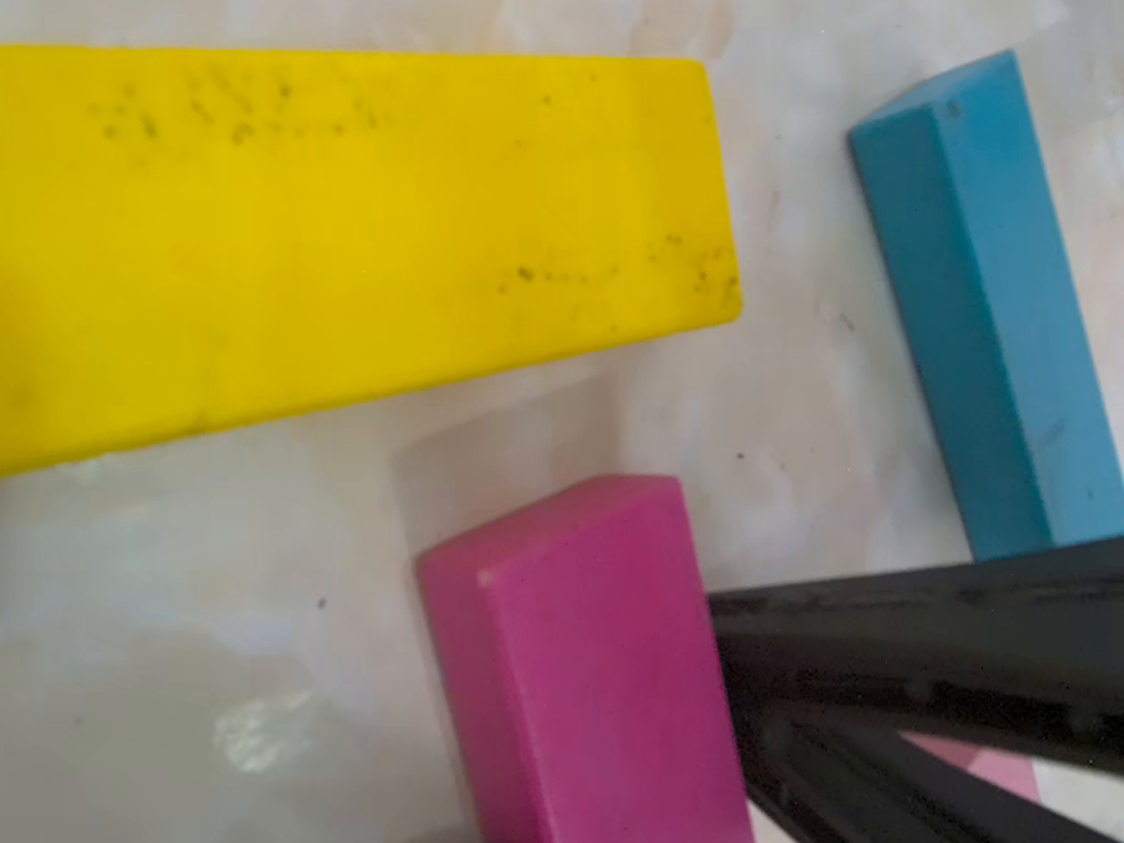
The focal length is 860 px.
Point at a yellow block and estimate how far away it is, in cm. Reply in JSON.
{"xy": [99, 247], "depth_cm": 6.5}
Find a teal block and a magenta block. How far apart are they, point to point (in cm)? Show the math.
Teal block: at (945, 145), depth ≈ 12.9 cm
Magenta block: at (568, 610), depth ≈ 8.5 cm
Difference across the image ≈ 8.2 cm
Depth difference = 12.9 − 8.5 = 4.4 cm
Total distance = √(difference across the image² + depth difference²) = √(8.2² + 4.4²) = 9.3 cm
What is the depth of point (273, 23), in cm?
8.8
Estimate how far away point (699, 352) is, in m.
0.120
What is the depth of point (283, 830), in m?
0.086
